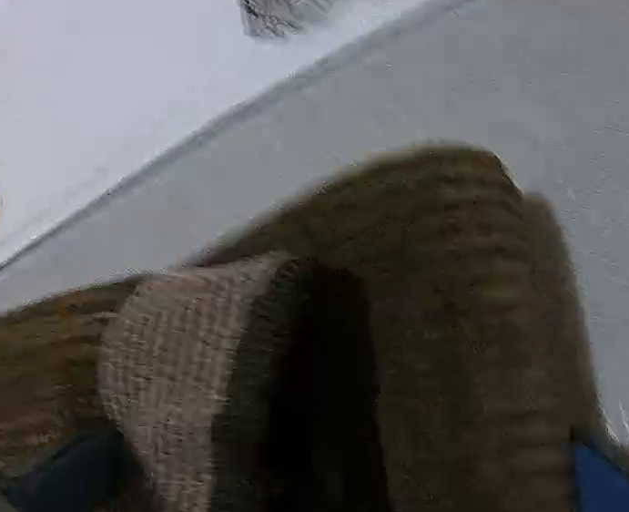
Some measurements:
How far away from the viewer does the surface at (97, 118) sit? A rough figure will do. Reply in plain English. The camera sees the surface at (97, 118) at a depth of 0.33m.
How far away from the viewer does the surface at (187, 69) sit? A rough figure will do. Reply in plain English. The camera sees the surface at (187, 69) at a depth of 0.30m.
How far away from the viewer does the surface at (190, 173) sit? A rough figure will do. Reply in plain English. The camera sees the surface at (190, 173) at a depth of 0.27m.
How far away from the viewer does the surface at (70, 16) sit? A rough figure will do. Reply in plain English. The camera sees the surface at (70, 16) at a depth of 0.40m.
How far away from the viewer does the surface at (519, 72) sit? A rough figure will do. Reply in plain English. The camera sees the surface at (519, 72) at a depth of 0.20m.
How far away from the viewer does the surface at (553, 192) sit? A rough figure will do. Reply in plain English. The camera sees the surface at (553, 192) at a depth of 0.18m.
